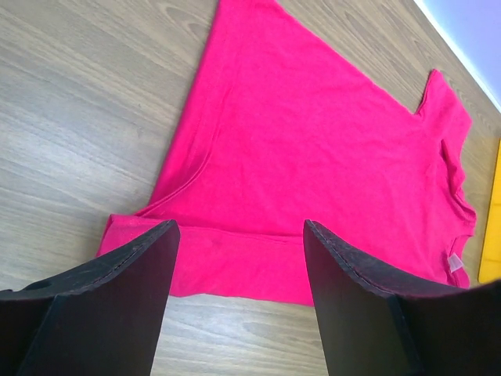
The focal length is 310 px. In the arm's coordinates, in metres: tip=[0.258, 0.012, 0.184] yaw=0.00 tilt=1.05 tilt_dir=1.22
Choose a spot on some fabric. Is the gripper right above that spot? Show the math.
Fabric: at (290, 139)
Going straight down, the gripper lands at: (156, 218)
Error right in the picture: about 0.161 m
Error up in the picture: about 0.097 m
Picture right, in the arm's axes = (cos(yaw), sin(yaw)) = (cos(0.00), sin(0.00)) = (1.000, 0.000)
Picture up, in the arm's axes = (-sin(yaw), cos(yaw)) = (0.000, 1.000)
Move = error right * picture right + error up * picture up = 0.161 * (1.000, 0.000) + 0.097 * (0.000, 1.000) = (0.161, 0.097) m
Target = tip + move = (0.258, 0.012) + (0.161, 0.097) = (0.419, 0.109) m
Length of the move = sqrt(0.161^2 + 0.097^2) = 0.188 m
Lined up (within 0.02 m)? 0.188 >= 0.02, so no
